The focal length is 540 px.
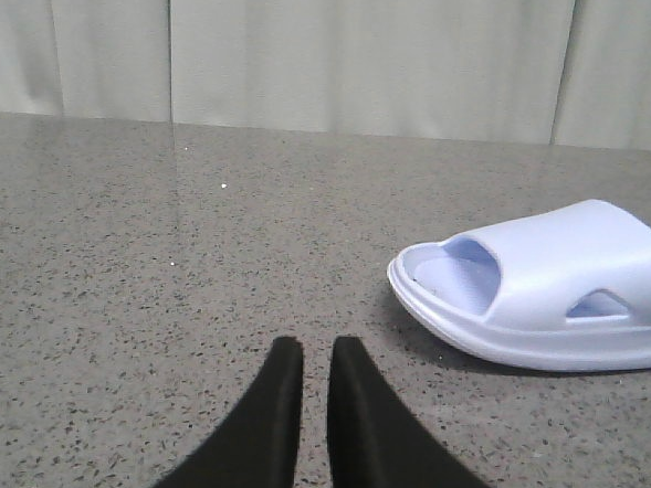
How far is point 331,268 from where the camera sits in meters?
0.33

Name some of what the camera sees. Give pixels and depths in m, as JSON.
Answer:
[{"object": "slipper", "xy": [539, 294], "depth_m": 0.251}]

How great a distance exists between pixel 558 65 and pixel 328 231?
382 millimetres

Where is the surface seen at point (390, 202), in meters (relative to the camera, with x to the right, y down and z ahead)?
(0.052, -0.033, 0.437)

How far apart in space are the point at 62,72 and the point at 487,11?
1.511 feet

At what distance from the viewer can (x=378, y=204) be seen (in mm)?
431

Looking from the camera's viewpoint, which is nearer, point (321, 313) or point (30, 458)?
point (30, 458)

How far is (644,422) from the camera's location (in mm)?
236

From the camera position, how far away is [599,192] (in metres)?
0.49

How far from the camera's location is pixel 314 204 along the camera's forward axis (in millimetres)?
422

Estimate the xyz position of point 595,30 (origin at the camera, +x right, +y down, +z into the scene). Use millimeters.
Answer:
(287, -228, 581)

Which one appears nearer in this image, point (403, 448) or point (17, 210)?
point (403, 448)

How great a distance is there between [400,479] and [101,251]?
304mm

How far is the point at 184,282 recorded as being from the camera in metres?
0.31

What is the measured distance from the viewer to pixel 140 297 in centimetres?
29.1

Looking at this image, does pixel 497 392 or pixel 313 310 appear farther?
pixel 313 310

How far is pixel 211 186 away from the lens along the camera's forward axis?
443 millimetres

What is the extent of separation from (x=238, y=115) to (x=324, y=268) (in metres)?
0.34
